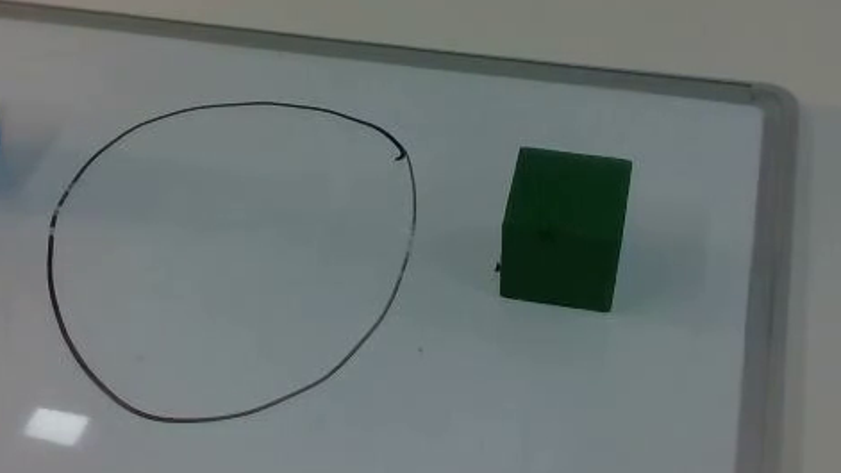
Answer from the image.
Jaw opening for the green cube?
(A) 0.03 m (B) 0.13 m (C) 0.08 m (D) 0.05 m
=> (D) 0.05 m
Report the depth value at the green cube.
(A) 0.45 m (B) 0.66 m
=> (A) 0.45 m
